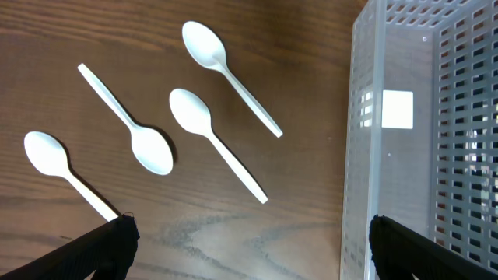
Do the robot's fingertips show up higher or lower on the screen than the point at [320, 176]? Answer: lower
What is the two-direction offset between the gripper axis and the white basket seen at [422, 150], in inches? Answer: 8 in to the right, then 3 in down
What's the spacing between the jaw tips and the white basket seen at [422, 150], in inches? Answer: 12 in
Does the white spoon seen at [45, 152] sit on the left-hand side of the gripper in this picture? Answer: yes
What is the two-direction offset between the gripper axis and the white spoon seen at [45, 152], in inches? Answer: 9 in to the left, then 3 in down
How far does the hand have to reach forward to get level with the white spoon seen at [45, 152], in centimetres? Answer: 18 cm
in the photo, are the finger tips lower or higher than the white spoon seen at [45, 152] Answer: lower
